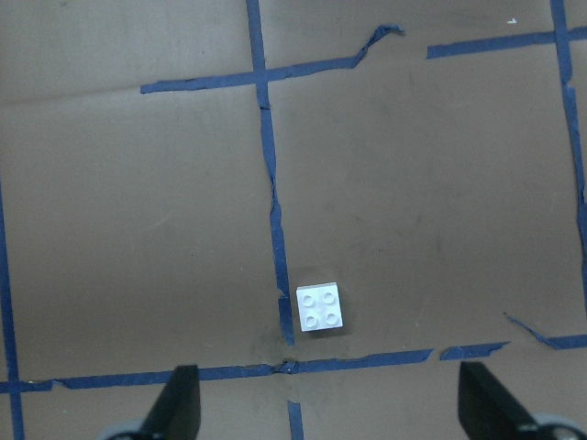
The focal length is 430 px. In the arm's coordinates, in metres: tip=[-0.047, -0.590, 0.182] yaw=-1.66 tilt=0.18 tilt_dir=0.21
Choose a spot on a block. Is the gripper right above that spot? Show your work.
Block: at (318, 302)
Going straight down, the gripper lands at: (324, 309)
Gap right in the image ≈ -0.004 m
Gap up in the image ≈ 0.006 m
Image right, in the arm's axes = (cos(yaw), sin(yaw)) = (cos(-1.66), sin(-1.66)) = (-0.089, -0.996)
Image up, in the arm's axes = (-sin(yaw), cos(yaw)) = (0.996, -0.089)
Move = gap right * image right + gap up * image up = -0.004 * (-0.089, -0.996) + 0.006 * (0.996, -0.089) = (0.006, 0.003) m
Target = tip + move = (-0.047, -0.590) + (0.006, 0.003) = (-0.041, -0.587) m
Distance to move = sqrt(0.006^2 + 0.003^2) = 0.007 m
Lined up (within 0.02 m)? 0.007 < 0.02, so yes
